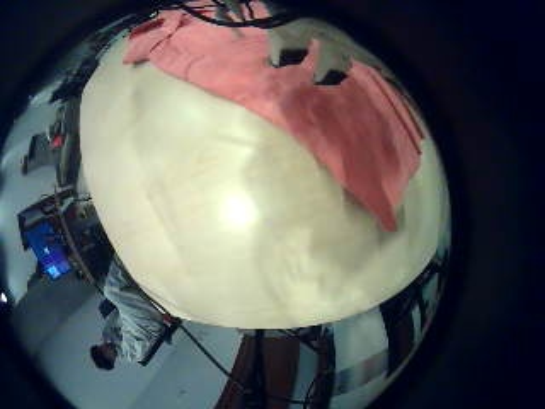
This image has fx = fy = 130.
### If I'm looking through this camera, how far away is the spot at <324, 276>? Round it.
10 cm

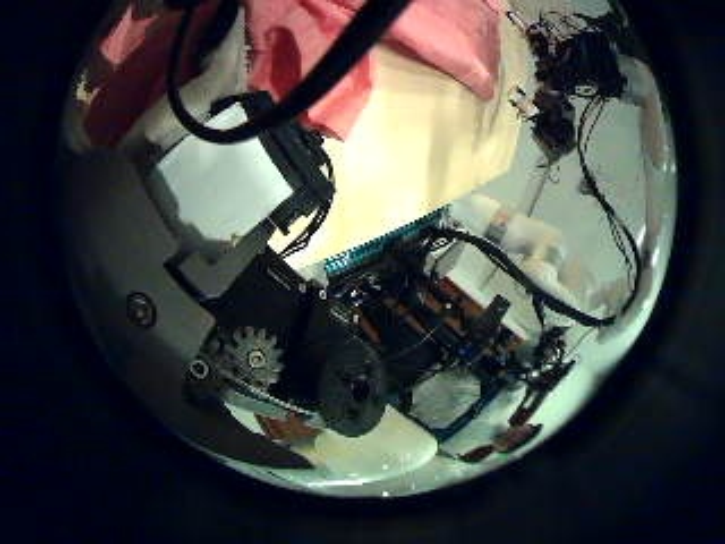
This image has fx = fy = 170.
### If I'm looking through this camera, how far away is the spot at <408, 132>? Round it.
20 cm

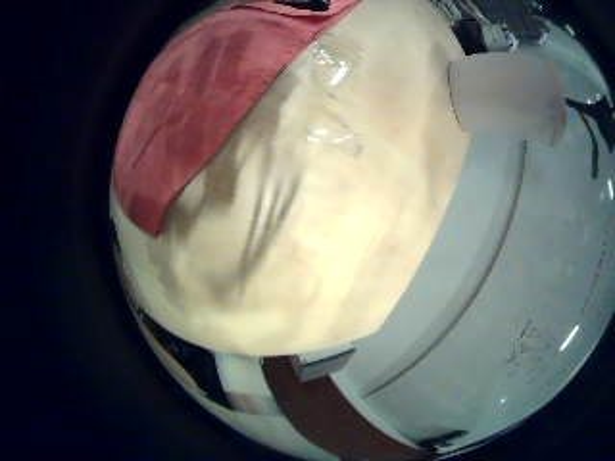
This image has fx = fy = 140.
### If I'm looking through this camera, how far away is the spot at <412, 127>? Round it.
17 cm

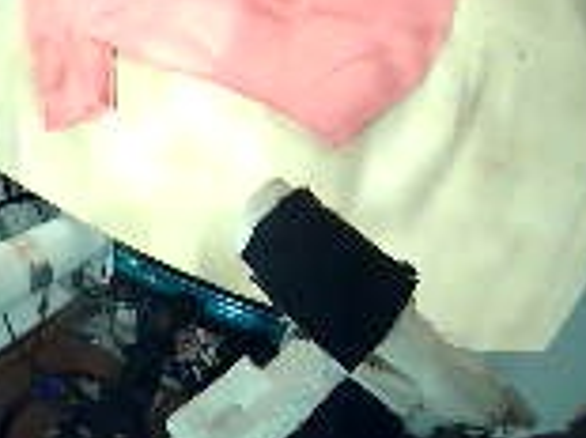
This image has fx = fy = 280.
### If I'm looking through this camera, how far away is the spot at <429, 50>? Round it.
24 cm

